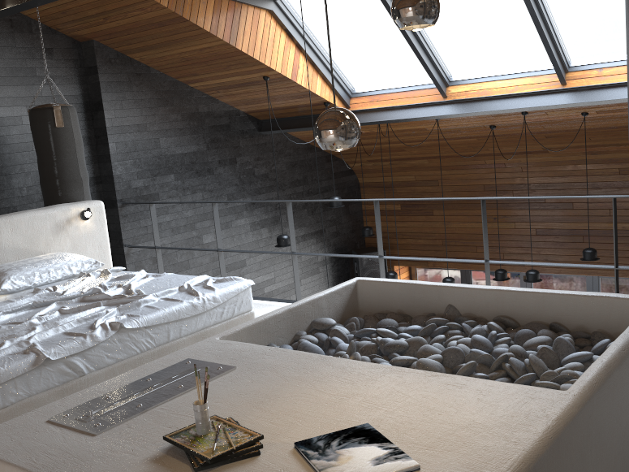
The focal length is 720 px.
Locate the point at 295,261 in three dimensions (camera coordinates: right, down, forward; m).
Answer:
(-0.17, 0.23, 6.52)

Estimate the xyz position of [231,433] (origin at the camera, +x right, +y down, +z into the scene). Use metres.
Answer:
(-0.27, 0.64, 2.33)

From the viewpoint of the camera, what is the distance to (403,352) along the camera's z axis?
11.7 ft

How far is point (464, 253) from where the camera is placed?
1053 cm

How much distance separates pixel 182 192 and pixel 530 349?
5.71 meters

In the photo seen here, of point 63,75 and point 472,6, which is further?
point 63,75

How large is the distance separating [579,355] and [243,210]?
6519 mm

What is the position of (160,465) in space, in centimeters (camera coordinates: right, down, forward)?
(-48, 71, 223)

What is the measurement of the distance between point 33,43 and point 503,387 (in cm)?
625

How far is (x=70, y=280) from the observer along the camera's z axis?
5153mm

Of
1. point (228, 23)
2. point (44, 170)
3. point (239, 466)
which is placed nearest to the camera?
point (239, 466)

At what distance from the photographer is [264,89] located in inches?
328

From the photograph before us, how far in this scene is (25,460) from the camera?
237 cm

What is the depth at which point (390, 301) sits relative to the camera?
4387 mm

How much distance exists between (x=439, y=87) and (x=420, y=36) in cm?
65

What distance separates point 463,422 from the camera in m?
2.31

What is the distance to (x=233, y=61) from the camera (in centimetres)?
757

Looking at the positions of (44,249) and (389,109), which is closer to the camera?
(44,249)

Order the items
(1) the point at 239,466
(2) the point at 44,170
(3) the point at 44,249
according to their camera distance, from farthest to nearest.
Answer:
(2) the point at 44,170 → (3) the point at 44,249 → (1) the point at 239,466

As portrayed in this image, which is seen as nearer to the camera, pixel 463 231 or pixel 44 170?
pixel 44 170

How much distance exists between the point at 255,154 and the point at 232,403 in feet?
23.0

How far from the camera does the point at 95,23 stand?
23.1 feet

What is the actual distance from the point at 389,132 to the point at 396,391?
276 inches
